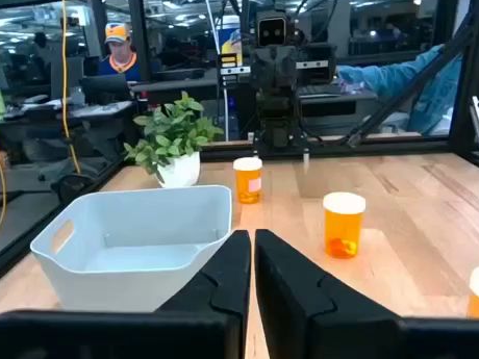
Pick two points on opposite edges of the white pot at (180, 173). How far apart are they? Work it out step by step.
True span ≈ 7.5 cm
Edges: (159, 172), (199, 168)
Span in pixels = √((199 - 159)² + (172 - 168)²) = 40 px
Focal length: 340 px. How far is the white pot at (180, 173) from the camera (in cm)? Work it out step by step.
Distance from the camera = focal length · true span / span in pixels = 340 · 7.5 / 40 = 63.8 cm
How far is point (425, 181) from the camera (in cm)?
56.6
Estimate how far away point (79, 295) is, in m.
0.32
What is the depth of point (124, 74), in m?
2.19
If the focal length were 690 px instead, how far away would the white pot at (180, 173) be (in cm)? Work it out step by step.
Distance from the camera = focal length · true span / span in pixels = 690 · 7.5 / 40 = 129.4 cm
